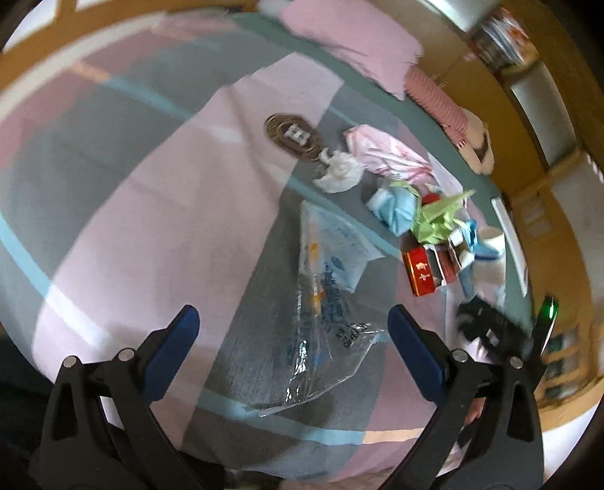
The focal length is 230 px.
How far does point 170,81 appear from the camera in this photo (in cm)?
20.7

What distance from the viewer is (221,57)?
0.273 meters

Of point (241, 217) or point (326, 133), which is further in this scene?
point (326, 133)

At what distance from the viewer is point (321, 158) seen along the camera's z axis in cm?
24.8

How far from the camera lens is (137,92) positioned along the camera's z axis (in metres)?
0.181

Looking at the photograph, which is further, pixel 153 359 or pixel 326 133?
pixel 326 133

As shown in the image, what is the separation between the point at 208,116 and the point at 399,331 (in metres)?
0.254

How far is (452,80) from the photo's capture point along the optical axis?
2.625 feet

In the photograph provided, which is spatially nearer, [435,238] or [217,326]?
[217,326]

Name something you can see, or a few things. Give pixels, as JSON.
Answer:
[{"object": "clear printed plastic wrapper", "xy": [328, 293]}]

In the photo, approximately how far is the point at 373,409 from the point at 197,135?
12.16 inches

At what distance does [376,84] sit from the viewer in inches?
21.96

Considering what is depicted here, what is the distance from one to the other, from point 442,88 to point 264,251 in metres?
1.394

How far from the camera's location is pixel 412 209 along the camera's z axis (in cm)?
23.2

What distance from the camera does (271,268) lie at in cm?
17.9

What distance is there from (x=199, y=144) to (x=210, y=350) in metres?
0.177

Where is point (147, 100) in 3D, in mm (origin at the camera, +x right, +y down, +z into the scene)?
(-163, -159, 184)

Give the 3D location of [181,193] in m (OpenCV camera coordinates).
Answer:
(-0.089, -0.039, 0.168)
